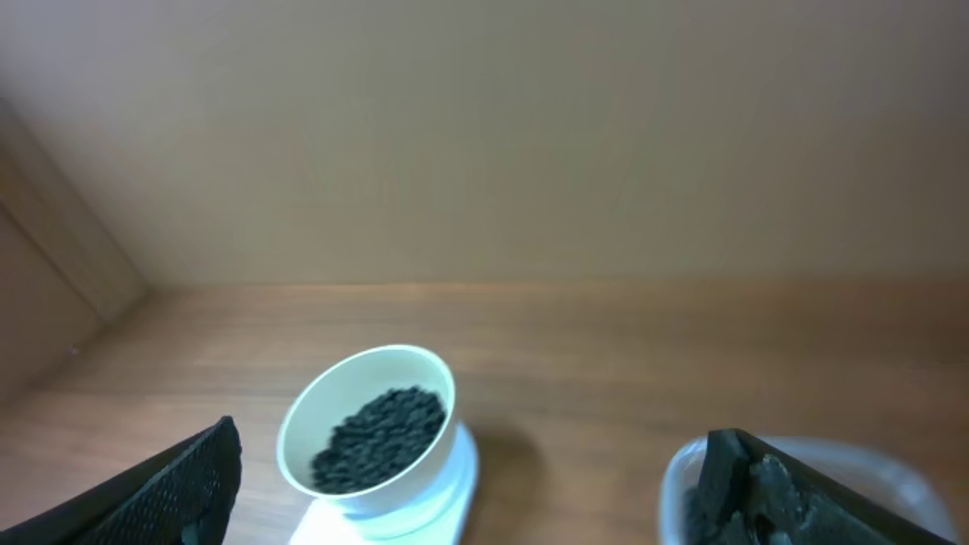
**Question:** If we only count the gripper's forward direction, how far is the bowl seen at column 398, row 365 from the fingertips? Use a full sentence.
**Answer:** Counting only the direction the gripper points, the bowl seen at column 398, row 365 is ahead of the jaw tips by 357 millimetres.

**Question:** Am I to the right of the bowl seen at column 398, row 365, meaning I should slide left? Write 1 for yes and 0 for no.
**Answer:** 1

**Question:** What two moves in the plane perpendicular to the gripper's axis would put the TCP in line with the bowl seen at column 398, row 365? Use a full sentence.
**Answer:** The alignment correction needed for the bowl seen at column 398, row 365 in the gripper frame is 87 millimetres to the left and 233 millimetres down.

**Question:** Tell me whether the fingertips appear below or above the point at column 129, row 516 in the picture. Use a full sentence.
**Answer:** In the picture, the fingertips are above the point at column 129, row 516.

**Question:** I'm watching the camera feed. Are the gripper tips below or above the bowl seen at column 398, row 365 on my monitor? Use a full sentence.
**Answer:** In the shot, the gripper tips are below the bowl seen at column 398, row 365.

